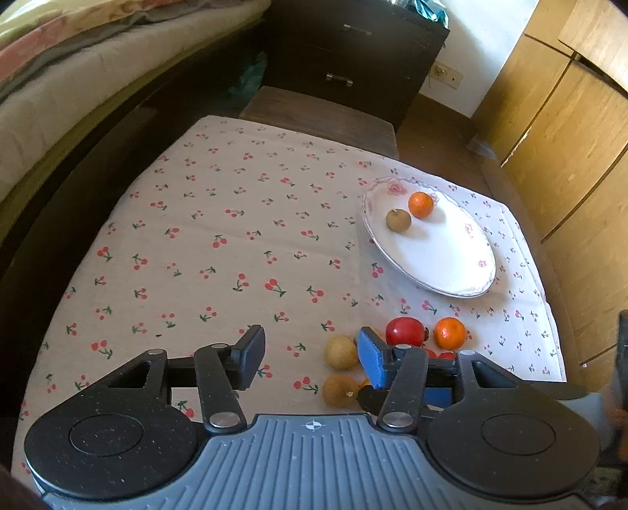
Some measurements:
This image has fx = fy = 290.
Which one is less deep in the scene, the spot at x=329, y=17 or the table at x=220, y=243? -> table at x=220, y=243
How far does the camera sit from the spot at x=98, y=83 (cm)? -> 18.6
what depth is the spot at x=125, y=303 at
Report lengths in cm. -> 20.2
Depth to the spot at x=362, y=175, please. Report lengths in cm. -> 40.6
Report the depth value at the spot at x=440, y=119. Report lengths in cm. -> 125.6
